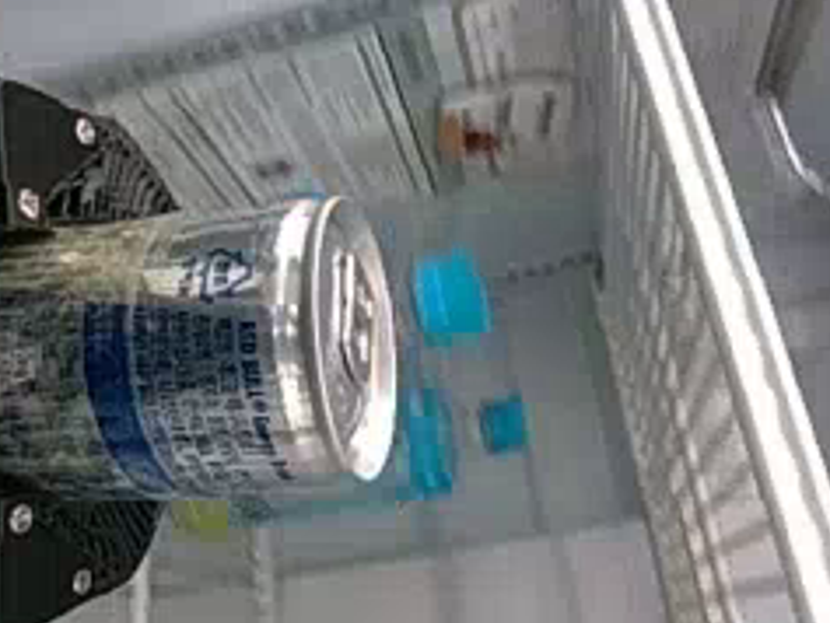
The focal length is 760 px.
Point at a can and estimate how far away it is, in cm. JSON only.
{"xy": [148, 358], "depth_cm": 12.5}
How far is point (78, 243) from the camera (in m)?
0.136
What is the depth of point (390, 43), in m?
0.342
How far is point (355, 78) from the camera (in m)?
0.360
